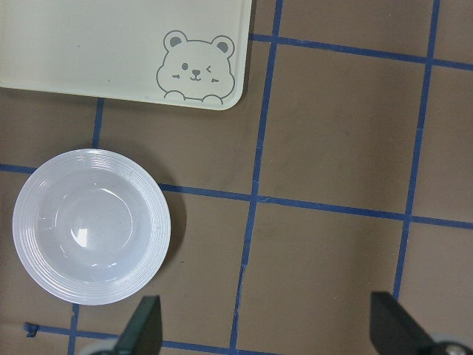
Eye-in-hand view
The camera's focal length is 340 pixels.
[request] For the empty white round plate, is its width over 90 millimeters? True or false?
[reply] True
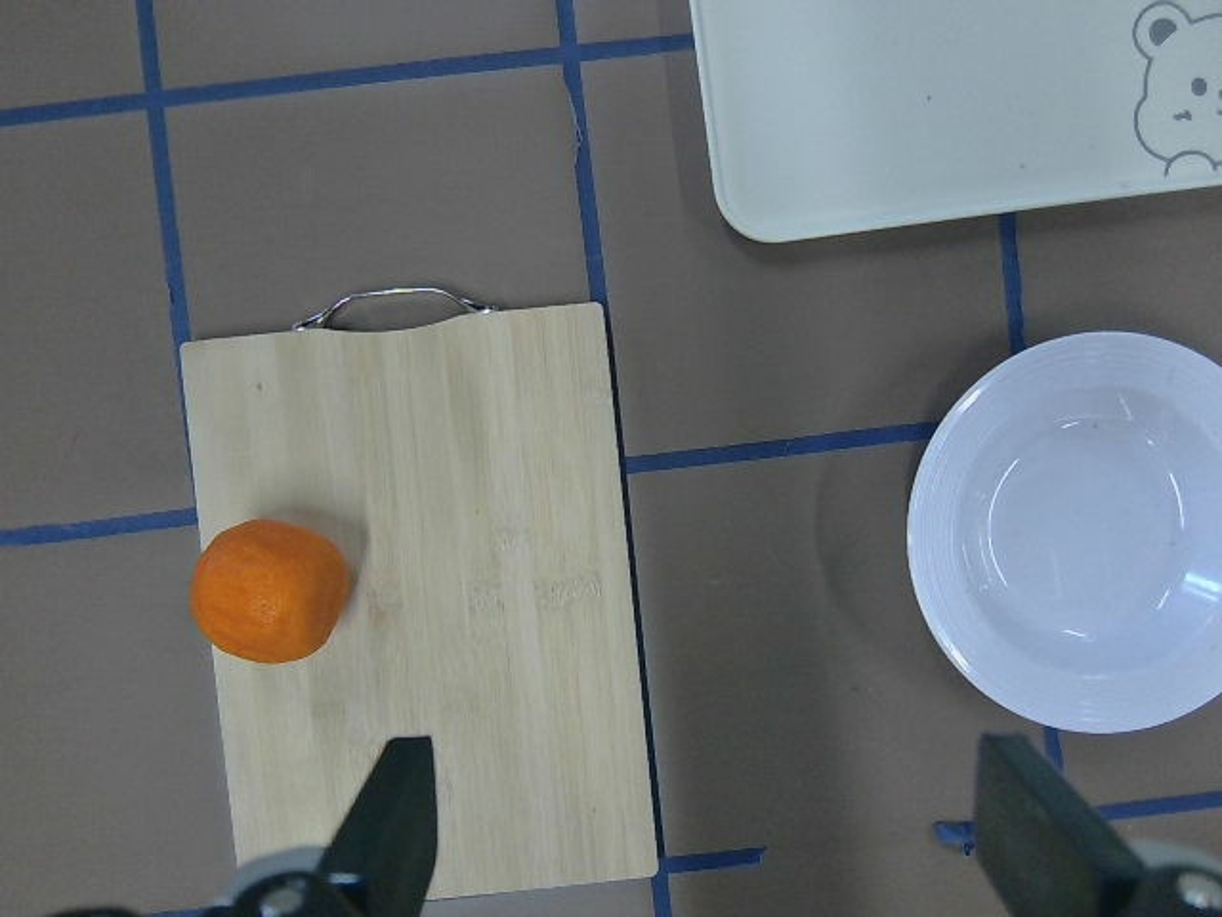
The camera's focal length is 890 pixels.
[request] For the orange, is its width over 200 millimeters? True or false?
[reply] False
